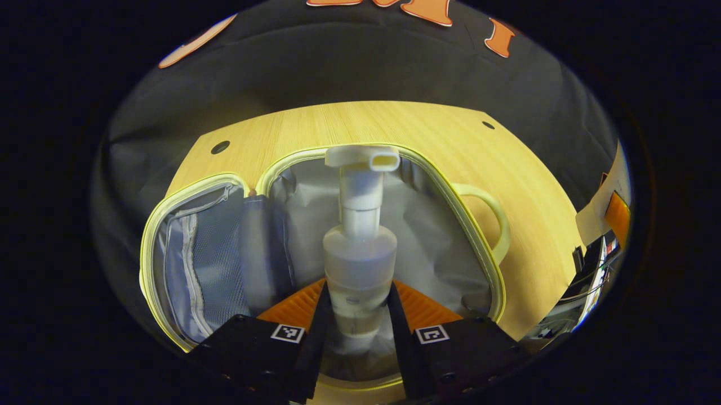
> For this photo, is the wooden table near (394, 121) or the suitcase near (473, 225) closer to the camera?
The suitcase sits closer.
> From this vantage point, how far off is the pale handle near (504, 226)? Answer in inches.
6.9 in.
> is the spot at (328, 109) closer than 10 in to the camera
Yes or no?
No.
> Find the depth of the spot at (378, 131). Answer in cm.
The spot at (378, 131) sits about 40.5 cm away.
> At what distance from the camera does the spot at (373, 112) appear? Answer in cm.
It's about 46.3 cm away.
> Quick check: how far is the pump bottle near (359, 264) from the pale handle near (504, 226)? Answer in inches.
I'd say 8.0 in.
